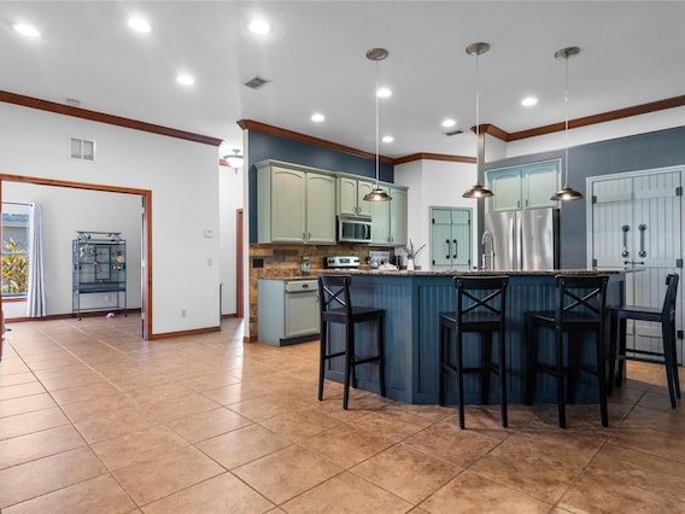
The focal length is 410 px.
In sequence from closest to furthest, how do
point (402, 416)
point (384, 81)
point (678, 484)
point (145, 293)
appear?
point (678, 484) → point (402, 416) → point (384, 81) → point (145, 293)

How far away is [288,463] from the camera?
2.28 m

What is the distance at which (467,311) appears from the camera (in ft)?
9.34

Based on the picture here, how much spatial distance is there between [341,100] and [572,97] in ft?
8.97

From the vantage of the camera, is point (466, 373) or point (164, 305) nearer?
point (466, 373)

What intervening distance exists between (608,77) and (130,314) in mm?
9085

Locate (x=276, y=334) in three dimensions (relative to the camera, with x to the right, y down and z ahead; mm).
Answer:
(-870, 1033, 5409)

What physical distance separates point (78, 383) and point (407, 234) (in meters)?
5.52

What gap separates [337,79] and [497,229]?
304cm

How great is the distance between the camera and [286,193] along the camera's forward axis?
577cm

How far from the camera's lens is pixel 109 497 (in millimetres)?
1977

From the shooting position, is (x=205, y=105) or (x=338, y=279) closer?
(x=338, y=279)

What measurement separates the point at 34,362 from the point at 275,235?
311 cm

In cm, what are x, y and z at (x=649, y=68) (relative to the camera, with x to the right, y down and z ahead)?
(307, -189, 402)

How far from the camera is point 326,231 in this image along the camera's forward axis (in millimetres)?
6305

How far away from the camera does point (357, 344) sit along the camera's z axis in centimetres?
364

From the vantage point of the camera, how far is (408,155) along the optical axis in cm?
757

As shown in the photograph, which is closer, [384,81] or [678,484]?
[678,484]

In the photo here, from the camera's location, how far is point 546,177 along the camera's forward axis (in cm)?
542

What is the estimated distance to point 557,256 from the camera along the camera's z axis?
17.4 feet

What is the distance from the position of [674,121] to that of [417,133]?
317cm

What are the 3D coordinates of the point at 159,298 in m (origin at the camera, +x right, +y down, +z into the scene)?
(-2.61, 0.59, 5.85)

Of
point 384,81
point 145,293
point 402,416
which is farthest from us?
point 145,293
